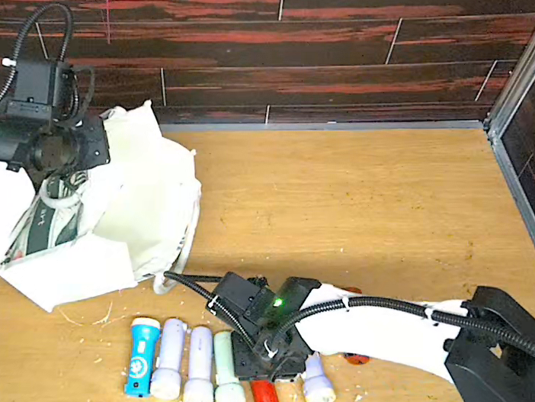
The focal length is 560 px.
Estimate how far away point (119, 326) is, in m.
0.934
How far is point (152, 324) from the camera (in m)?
0.901
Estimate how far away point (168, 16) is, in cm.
101.4
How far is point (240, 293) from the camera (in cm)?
71.0
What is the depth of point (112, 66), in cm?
109.2
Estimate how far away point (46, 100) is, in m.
0.598
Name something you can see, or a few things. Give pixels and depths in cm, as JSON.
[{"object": "blue flashlight", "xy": [144, 339], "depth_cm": 88.4}]
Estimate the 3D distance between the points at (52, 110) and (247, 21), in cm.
52.4
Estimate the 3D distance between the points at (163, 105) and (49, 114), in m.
0.610
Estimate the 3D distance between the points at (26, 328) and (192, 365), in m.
0.295
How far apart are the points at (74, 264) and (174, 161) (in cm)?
23.5
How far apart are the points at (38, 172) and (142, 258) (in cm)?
32.6
